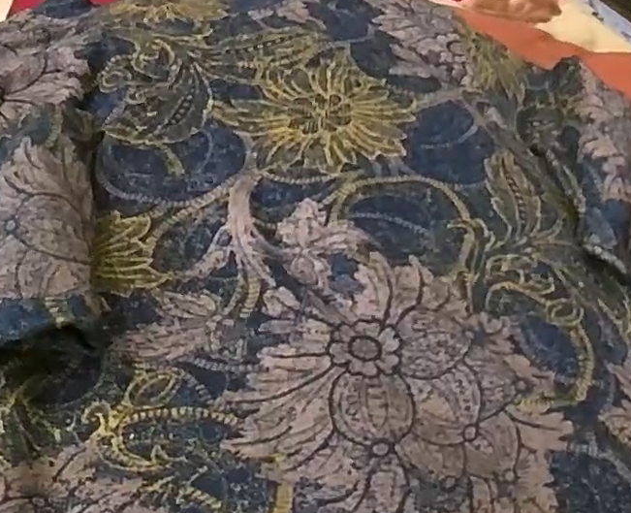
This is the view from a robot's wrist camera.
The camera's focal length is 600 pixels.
Q1. Camera-to-pixel (147, 440) range, in millimeters? Just the number.
A1. 203

Q2. Estimate depth: pixel (349, 273). [millimeters] Just the number.
A2. 264

Q3. Of the two, pixel (152, 30) and pixel (34, 193), which is closest to the camera?
A3. pixel (34, 193)

